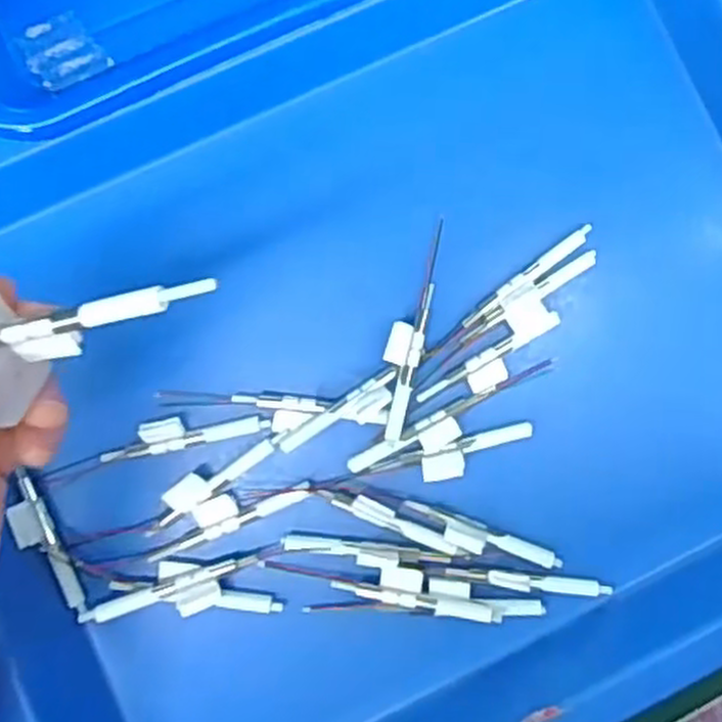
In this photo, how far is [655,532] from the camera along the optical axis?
29.4cm

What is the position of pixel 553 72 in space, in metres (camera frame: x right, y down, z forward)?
(0.075, -0.112, 0.287)

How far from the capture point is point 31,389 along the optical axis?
0.657 feet

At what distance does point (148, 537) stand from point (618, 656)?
0.17 m

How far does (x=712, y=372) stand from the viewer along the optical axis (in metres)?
0.29

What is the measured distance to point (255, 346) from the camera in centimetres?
31.3

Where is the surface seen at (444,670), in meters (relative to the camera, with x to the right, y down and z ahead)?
(0.033, 0.111, 0.312)

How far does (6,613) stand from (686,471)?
0.24m

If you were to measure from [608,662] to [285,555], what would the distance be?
0.12m

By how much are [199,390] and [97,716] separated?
11.1 cm

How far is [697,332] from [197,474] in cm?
19.1

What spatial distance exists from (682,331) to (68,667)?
24.7 centimetres

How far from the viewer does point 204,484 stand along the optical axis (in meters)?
0.30

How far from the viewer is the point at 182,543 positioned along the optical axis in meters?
0.30

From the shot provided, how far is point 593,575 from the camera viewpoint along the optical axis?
29.5 centimetres

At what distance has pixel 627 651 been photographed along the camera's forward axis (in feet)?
0.96

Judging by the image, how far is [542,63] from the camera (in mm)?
287

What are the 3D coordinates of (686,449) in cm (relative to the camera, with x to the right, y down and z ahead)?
(12.2, 3.2, 29.3)
